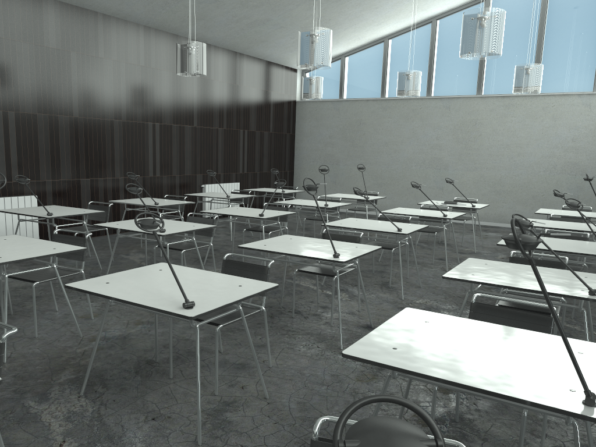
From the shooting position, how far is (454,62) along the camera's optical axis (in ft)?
34.6

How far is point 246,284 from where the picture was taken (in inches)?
111

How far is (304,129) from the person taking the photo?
12196mm

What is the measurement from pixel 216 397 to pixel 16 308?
2379 mm

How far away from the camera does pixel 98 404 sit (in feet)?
9.20

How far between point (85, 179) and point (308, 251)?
16.3 feet

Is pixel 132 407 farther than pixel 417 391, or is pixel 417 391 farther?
pixel 417 391

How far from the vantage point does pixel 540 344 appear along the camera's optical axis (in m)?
2.04

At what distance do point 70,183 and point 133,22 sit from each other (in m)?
2.73

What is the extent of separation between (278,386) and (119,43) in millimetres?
6539

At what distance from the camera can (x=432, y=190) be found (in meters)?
10.8

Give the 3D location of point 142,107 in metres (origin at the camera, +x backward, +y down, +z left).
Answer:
(-8.29, -1.87, 2.49)

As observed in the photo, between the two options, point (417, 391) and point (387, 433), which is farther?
point (417, 391)

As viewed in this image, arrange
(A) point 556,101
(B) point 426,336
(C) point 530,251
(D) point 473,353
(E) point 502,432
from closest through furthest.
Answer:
(C) point 530,251 < (D) point 473,353 < (B) point 426,336 < (E) point 502,432 < (A) point 556,101

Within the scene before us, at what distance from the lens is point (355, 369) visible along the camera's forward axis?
3331mm

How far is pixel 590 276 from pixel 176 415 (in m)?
2.61

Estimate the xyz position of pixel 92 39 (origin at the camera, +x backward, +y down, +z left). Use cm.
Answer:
(-741, -264, 295)

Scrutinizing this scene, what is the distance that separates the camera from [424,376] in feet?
5.73

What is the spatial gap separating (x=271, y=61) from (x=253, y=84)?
2.77 ft

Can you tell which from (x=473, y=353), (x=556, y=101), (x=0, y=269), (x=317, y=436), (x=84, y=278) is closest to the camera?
(x=317, y=436)

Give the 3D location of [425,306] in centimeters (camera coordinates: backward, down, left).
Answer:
(-473, 76, -117)

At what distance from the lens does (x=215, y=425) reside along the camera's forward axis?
2.64 m

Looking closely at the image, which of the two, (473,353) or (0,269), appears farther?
(0,269)
